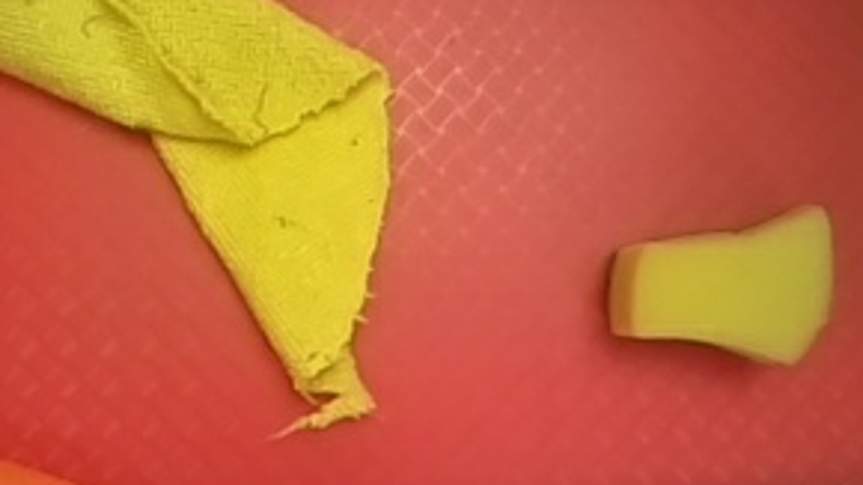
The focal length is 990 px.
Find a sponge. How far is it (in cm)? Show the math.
Position in the image: (748, 296)
Edges: (611, 285), (831, 285)
Size in the image = 831 - 611 = 220 px
Actual size ≈ 6.5 cm
Distance = focal length · actual size / size in the image = 990 · 6.5 / 220 = 29.2 cm
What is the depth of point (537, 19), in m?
0.301
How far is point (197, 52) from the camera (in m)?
0.291
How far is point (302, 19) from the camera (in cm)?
29.7
